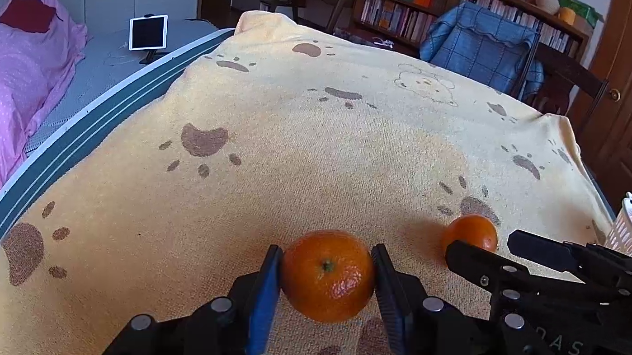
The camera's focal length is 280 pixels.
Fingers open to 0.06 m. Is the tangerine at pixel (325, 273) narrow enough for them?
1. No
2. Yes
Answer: 2
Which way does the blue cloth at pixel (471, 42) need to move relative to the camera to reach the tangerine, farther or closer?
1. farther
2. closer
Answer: 2
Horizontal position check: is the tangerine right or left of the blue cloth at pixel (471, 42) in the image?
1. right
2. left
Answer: 2
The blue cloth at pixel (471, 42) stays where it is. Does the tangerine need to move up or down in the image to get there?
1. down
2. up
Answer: 2
